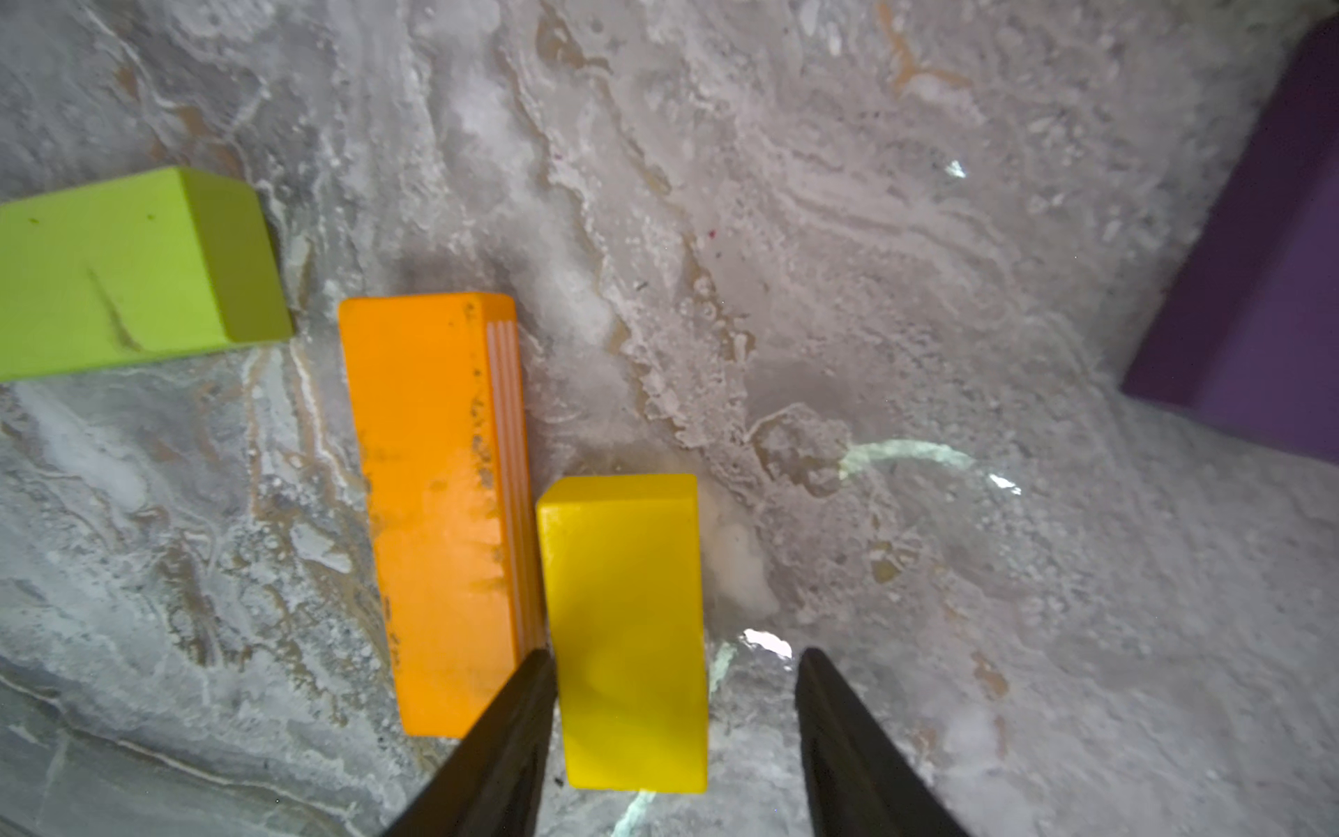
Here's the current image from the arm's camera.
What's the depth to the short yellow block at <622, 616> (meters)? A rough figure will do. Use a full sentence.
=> The depth of the short yellow block at <622, 616> is 0.09 meters.
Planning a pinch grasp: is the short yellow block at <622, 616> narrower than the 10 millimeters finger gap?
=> no
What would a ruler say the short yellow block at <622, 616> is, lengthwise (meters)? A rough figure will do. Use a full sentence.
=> The estimated length of the short yellow block at <622, 616> is 0.06 meters.
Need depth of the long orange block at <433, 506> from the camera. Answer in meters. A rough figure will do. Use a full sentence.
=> The long orange block at <433, 506> sits 0.09 meters from the camera.
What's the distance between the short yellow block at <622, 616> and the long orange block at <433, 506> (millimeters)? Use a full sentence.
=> A string stretched from the short yellow block at <622, 616> to the long orange block at <433, 506> would measure 41 millimeters.
